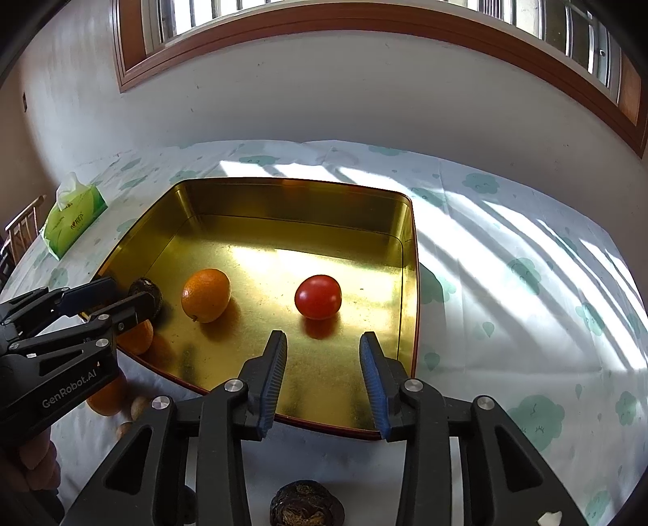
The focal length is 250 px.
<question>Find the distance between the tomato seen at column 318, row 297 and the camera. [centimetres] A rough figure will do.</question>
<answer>16 centimeters</answer>
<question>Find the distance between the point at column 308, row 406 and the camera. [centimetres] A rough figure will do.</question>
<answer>13 centimeters</answer>
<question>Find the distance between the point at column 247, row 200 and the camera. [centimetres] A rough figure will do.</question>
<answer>23 centimeters</answer>
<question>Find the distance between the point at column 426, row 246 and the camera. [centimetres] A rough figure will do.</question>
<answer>22 centimeters</answer>
